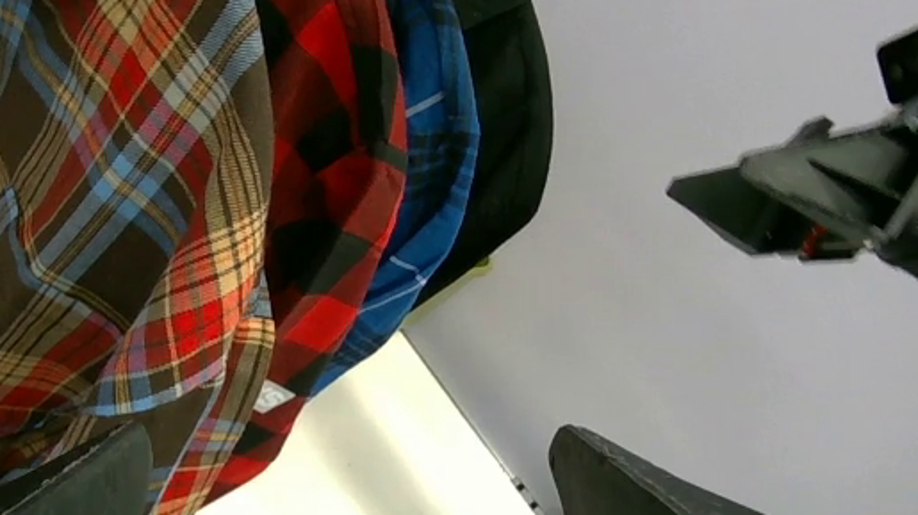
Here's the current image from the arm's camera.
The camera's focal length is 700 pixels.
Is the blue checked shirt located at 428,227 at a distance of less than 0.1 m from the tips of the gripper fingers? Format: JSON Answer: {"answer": false}
